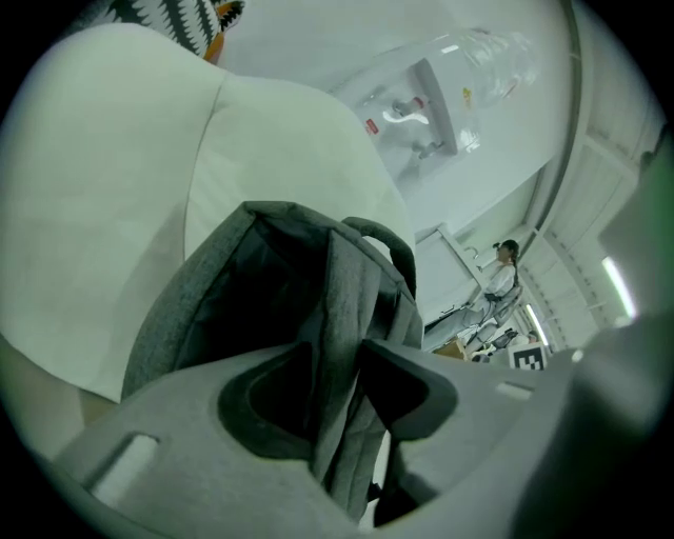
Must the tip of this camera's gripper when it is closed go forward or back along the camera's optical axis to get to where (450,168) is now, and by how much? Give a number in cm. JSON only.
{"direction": "forward", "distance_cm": 53.4}

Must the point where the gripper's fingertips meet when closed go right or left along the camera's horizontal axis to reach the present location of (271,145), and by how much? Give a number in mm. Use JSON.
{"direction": "left", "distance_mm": 62}

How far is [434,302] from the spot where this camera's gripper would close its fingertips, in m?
1.025

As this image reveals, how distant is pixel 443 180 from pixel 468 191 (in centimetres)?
26.9

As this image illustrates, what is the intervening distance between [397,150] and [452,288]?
0.893 m

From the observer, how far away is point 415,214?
85.0 centimetres

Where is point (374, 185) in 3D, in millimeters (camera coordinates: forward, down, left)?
(207, -113, -53)

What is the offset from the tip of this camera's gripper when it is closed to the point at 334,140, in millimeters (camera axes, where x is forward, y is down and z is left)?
(33, -187, 10)

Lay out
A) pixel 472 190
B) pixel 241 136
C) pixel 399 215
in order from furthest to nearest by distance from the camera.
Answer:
1. pixel 472 190
2. pixel 399 215
3. pixel 241 136

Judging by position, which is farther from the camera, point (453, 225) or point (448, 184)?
point (453, 225)

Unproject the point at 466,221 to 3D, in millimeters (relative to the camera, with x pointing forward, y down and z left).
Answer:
(1009, -344, -1002)

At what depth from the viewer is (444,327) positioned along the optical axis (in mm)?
1247

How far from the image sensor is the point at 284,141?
0.113m

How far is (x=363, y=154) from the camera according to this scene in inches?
6.98

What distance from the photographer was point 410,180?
37.1 cm

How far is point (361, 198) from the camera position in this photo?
0.641 feet

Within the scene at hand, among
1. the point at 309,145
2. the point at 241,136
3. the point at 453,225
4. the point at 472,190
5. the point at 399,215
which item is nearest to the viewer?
the point at 241,136

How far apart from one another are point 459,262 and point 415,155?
0.823 metres

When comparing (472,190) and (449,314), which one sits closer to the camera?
(472,190)

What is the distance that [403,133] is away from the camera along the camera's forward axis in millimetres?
272

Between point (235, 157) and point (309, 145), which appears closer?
point (235, 157)

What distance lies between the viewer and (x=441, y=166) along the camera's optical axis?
0.336 metres

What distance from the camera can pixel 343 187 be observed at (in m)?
0.169

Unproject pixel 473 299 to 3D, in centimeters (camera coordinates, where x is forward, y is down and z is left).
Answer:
(100.6, 26.4, -107.1)

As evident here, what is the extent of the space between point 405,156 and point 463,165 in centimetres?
66.8

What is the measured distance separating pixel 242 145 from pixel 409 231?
30.8cm

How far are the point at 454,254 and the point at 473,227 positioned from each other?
96.6 centimetres
